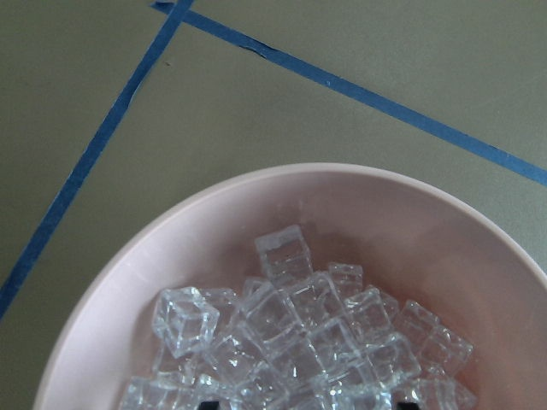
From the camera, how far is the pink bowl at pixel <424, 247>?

Estimated at 18.0 cm.

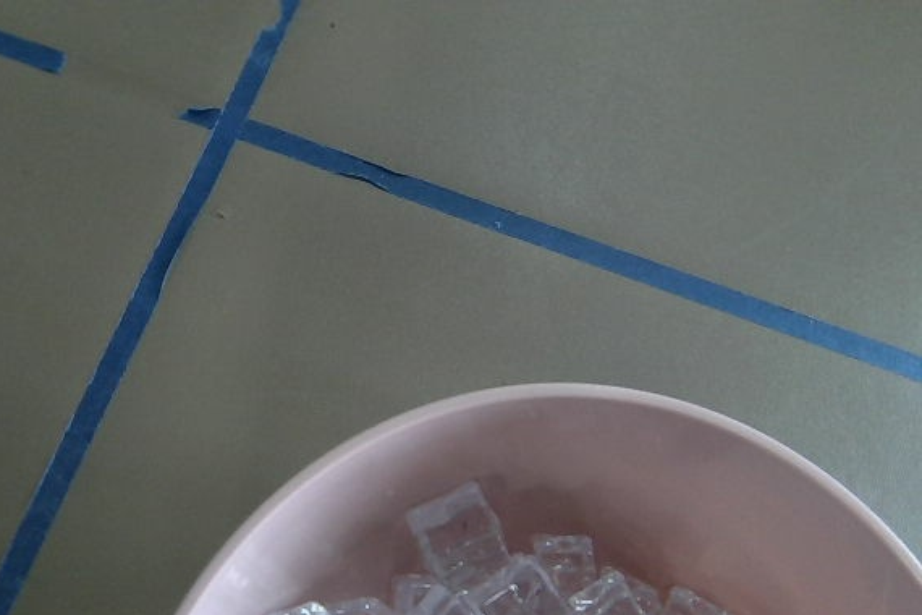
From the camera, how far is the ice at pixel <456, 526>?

Estimated at 22.7 cm.

